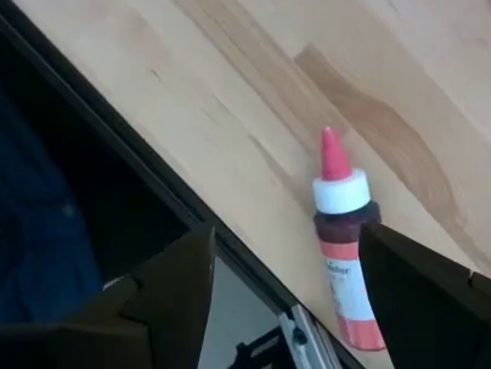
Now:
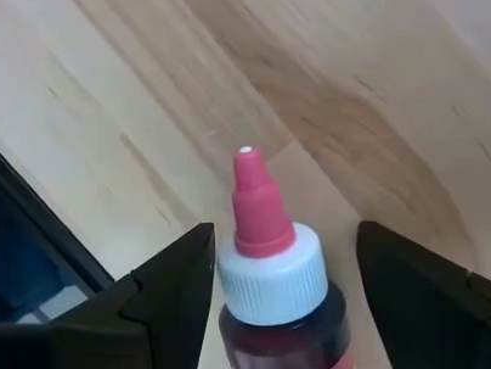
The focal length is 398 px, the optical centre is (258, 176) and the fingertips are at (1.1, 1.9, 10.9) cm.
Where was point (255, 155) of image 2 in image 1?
[332, 133]
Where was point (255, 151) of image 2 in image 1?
[332, 131]
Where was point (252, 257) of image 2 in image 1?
[331, 182]
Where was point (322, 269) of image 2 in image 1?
[366, 187]
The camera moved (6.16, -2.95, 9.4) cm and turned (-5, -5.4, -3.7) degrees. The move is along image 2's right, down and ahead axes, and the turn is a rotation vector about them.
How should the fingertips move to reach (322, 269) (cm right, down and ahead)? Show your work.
Same point in image 1: (366, 187)
Lens distortion: small
Corrected for the turn = (366, 187) rotated by (5, 5.4, 3.7) degrees = (408, 160)
Parallax in y = 160 − 269 = -109 px
Pixels from centre = 160 − 176 = -16 px
Depth = (focal length × move down − pixels from centre × move ahead) / parallax = (398 × (-2.95) − (-16) × 9.4) / (-109) = (-1174.1 − (-150.4)) / (-109) = -1023.7 / (-109) = 9.4 cm
Right of the camera = (x − centre x) × depth / focal length = (322 − 258) × 9.4 / 398 = 1.5 cm
Down from the camera = (y − centre y) × depth / focal length = (269 − 176) × 9.4 / 398 = 2.2 cm
Offset = (right, down, depth) − fingertips = (1.5, 2.2, 9.4) − (1.1, 1.9, 10.9) = (0.4, 0.3, -1.5) cm
Is that point where the fingertips would close? yes
